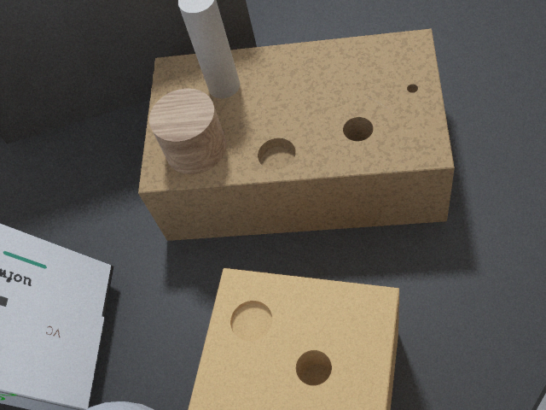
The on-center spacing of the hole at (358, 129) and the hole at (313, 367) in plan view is 0.13 m.
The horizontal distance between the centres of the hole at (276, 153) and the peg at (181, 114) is 0.05 m.
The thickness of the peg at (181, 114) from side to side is 0.03 m.
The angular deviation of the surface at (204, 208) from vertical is 0°.
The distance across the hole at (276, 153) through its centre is 0.02 m.
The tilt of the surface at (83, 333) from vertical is 38°.
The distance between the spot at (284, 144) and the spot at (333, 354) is 0.13 m.
